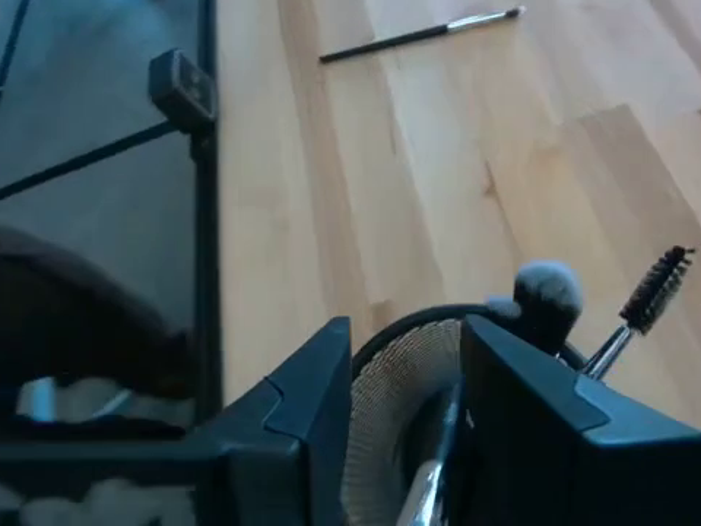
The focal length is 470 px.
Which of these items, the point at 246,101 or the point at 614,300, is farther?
the point at 246,101

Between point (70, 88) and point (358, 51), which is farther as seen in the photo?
point (70, 88)

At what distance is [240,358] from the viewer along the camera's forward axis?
0.292m

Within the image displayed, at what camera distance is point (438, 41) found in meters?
0.347

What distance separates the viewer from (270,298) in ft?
0.992

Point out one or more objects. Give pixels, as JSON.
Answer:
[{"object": "fluffy-tipped brush", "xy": [546, 292]}, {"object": "spoolie brush", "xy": [643, 298]}]

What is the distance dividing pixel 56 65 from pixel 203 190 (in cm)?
243.6

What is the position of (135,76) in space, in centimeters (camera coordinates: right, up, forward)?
(-89.0, 77.2, 198.8)

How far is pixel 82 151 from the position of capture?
1.883m

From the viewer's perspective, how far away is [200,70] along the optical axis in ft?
1.258

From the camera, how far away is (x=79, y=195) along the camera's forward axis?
1.770 metres

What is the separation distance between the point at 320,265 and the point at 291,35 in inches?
8.91

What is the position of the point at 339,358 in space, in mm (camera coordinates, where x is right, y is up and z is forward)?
(-2, -16, 81)

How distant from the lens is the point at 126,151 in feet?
5.860

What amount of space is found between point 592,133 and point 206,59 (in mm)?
333

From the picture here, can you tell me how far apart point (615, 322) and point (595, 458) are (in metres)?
0.201

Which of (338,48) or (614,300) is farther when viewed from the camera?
(338,48)

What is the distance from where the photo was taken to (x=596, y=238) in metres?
0.248
